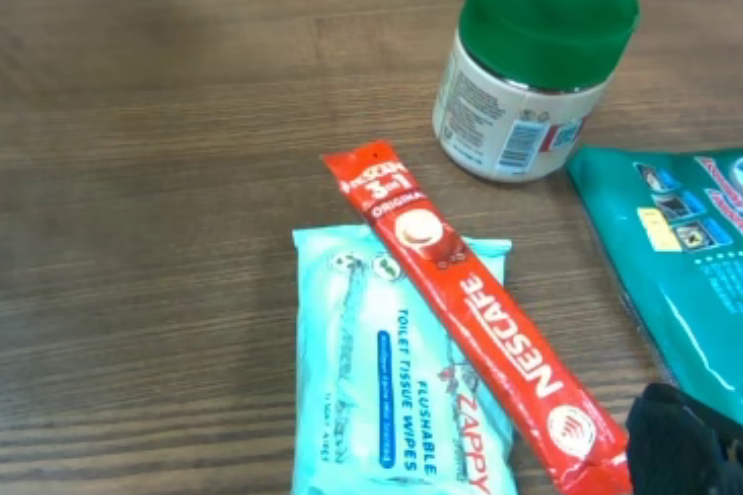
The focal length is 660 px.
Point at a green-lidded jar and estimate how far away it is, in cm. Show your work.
Pixel: (549, 9)
Opposite edges: (459, 30), (597, 99)
Apparent span = sqrt((597 - 459)^2 + (99 - 30)^2) = 154 px
True span ≈ 6.1 cm
Depth = focal length * true span / apparent span = 660 * 6.1 / 154 = 26.1 cm
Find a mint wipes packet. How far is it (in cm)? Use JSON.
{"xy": [404, 481], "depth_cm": 18.8}
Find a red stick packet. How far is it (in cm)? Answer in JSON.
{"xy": [571, 433], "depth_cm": 19.9}
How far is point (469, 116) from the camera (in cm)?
28.7
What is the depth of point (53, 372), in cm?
24.2
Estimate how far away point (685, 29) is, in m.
0.388
